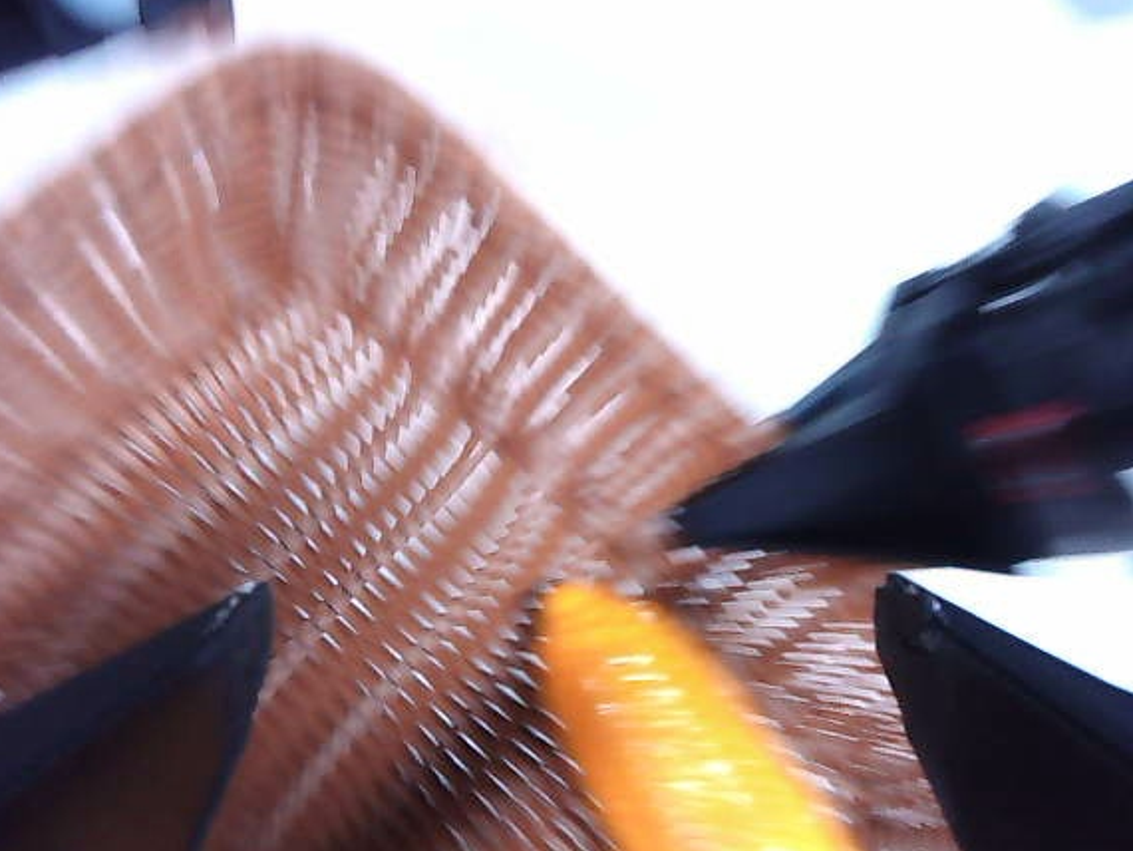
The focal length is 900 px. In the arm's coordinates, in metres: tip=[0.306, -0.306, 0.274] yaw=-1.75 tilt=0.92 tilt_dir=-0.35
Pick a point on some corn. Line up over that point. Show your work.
Corn: pixel (692, 764)
Spot straight below the gripper: (443, 827)
Offset right in the image ≈ 0.050 m
Offset up in the image ≈ -0.001 m
Image right, in the arm's axes = (cos(yaw), sin(yaw)) = (cos(-1.75), sin(-1.75)) = (-0.178, -0.984)
Image up, in the arm's axes = (-sin(yaw), cos(yaw)) = (0.984, -0.178)
Move = offset right × image right + offset up × image up = 0.050 × (-0.178, -0.984) + (-0.001) × (0.984, -0.178) = (-0.010, -0.049) m
Target = tip + move = (0.306, -0.306) + (-0.010, -0.049) = (0.296, -0.355) m
Distance to move = √((-0.010)² + (-0.049)²) = 0.050 m
Lined up before the move (within 0.02 m)? 0.050 ≥ 0.02, so no
